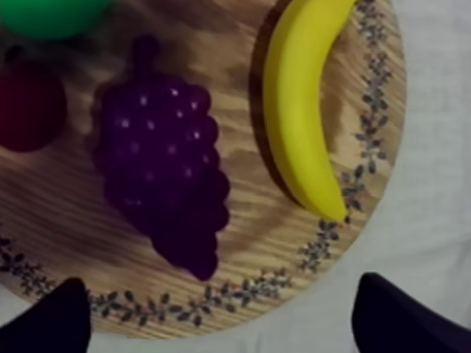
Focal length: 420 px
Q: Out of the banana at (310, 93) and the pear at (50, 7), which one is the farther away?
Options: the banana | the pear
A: the banana
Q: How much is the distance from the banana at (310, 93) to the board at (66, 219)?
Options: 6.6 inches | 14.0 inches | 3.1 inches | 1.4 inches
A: 6.6 inches
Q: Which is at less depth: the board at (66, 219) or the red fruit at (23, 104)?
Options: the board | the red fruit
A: the red fruit
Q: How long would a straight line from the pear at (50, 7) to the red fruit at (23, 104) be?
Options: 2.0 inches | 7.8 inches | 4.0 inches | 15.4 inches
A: 2.0 inches
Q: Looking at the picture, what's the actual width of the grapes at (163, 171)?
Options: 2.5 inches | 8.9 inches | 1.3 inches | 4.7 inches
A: 2.5 inches
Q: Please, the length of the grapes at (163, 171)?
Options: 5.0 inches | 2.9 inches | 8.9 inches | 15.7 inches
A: 5.0 inches
